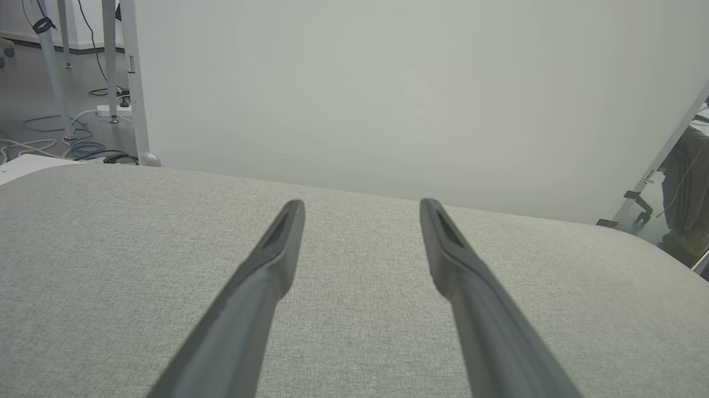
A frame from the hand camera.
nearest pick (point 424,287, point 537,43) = Point 424,287
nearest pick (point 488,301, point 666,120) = Point 488,301
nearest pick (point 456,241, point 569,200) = Point 456,241
